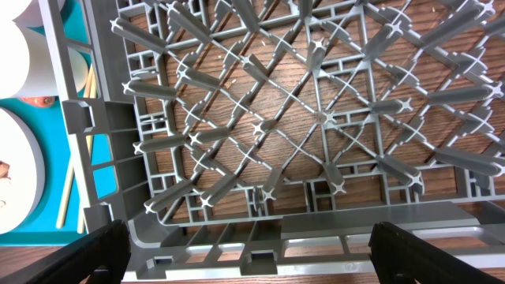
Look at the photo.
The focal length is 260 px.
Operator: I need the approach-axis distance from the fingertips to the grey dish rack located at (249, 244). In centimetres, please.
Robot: Around 10.6 cm to go.
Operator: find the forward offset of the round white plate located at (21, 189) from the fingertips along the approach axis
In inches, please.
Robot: 8.7 in more.
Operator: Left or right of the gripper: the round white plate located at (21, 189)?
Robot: My answer: left.
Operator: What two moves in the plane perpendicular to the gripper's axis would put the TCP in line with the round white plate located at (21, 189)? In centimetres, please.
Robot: Move the gripper 32.1 cm to the left and 13.8 cm down.
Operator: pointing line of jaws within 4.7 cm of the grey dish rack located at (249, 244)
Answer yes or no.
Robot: No
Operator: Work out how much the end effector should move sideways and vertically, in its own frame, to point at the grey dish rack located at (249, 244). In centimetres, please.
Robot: The in-plane displacement from the gripper axis to the grey dish rack located at (249, 244) amounts to 0.1 cm to the left and 11.7 cm down.
